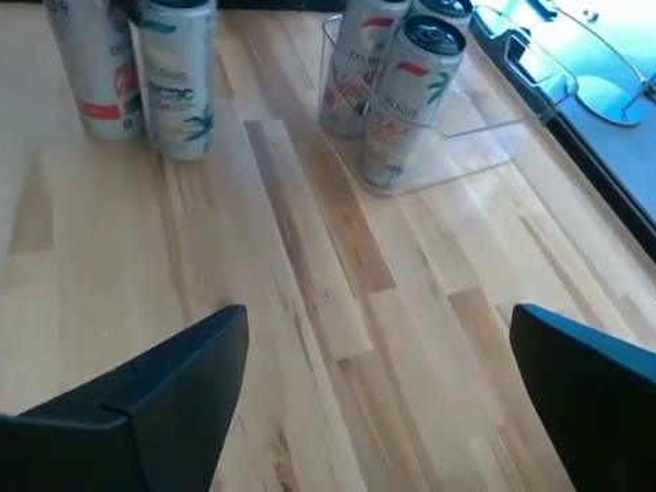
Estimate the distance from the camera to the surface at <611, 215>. 51.9 centimeters
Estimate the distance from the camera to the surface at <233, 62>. 53.5 centimeters
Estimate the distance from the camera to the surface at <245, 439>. 30.6 centimeters
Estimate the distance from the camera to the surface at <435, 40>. 35.0 centimeters
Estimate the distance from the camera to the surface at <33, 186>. 38.4 centimeters
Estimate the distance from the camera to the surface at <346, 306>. 37.9 centimeters
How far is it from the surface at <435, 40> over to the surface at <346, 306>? 22.9 centimeters
